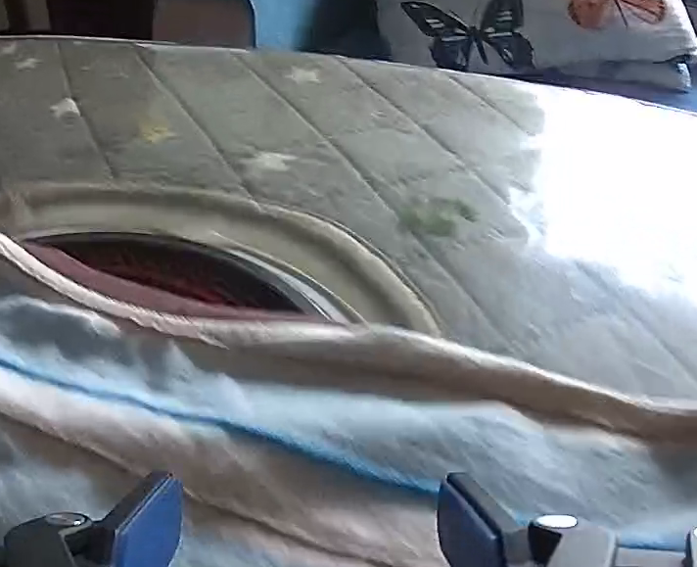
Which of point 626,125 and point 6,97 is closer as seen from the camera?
point 626,125

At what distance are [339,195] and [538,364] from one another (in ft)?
0.417

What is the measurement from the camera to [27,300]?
0.251m

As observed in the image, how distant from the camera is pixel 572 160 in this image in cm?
35.0

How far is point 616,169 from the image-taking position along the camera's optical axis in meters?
0.342

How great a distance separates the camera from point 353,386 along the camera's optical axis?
221mm

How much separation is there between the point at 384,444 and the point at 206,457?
0.050 m

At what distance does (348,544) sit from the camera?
0.176 m

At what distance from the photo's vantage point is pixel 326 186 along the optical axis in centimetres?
32.9

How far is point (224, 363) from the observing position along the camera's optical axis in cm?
23.4

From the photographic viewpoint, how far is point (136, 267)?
0.285 m

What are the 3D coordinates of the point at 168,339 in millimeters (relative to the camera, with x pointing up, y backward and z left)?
(-19, -242, 61)

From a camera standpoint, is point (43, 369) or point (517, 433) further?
point (43, 369)

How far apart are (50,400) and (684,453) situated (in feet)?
0.633

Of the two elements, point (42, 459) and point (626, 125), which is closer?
point (42, 459)

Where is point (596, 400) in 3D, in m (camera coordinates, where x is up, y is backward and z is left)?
(-0.033, -0.201, -0.072)

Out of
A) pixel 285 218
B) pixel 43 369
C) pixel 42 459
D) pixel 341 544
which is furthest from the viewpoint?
pixel 285 218

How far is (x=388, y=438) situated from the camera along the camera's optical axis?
0.664 ft

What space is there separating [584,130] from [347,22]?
115.0cm

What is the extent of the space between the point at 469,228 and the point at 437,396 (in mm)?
103

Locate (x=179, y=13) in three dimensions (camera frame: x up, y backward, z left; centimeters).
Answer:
(45.5, -114.3, 27.8)

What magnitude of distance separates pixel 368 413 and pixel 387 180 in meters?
0.149

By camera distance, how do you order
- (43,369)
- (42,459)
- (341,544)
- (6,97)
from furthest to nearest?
(6,97)
(43,369)
(42,459)
(341,544)
